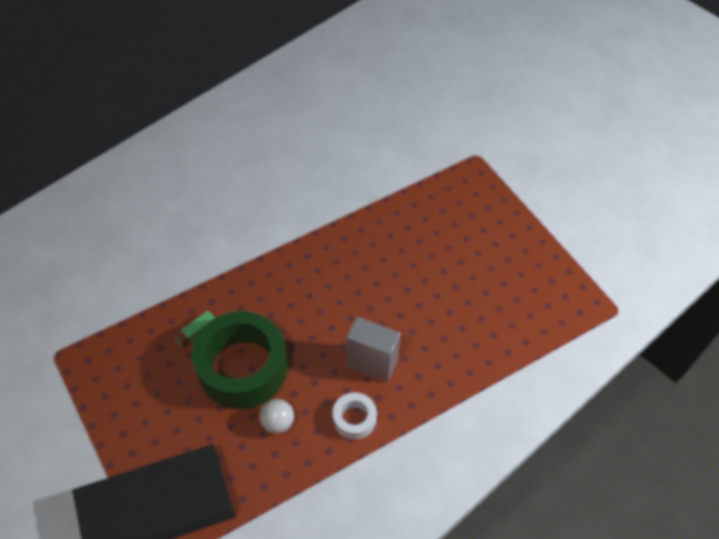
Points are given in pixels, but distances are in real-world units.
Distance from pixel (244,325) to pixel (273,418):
12.7 centimetres
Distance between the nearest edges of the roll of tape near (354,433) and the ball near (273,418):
4.6 centimetres
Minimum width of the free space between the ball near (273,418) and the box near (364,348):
9.2 centimetres
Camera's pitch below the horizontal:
55°
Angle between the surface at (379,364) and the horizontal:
90°
